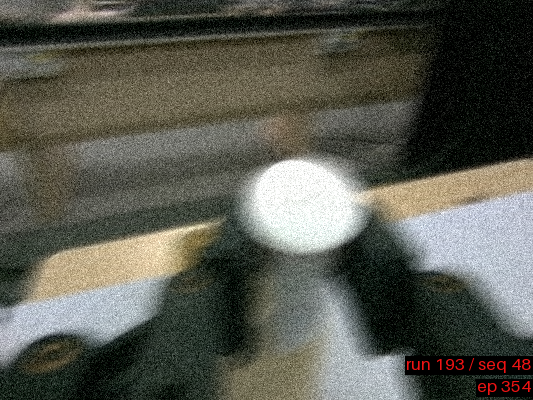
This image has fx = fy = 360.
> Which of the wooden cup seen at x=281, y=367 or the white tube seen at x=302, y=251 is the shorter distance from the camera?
the white tube
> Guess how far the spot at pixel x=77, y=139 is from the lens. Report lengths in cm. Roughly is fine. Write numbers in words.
one hundred forty-eight centimetres
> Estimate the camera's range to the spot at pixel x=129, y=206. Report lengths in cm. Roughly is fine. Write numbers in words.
one hundred sixty-seven centimetres
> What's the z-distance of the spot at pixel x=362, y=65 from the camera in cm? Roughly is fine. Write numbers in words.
one hundred sixty-two centimetres
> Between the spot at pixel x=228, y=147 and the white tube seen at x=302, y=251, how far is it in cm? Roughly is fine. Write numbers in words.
two hundred thirteen centimetres
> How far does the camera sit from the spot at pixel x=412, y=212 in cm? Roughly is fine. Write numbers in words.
forty-seven centimetres
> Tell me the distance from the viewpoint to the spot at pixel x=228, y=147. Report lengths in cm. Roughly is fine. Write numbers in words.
two hundred eighteen centimetres
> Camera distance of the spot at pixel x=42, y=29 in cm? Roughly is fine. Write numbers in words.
ninety-one centimetres
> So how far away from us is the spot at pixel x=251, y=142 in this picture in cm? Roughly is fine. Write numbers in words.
two hundred twenty-four centimetres
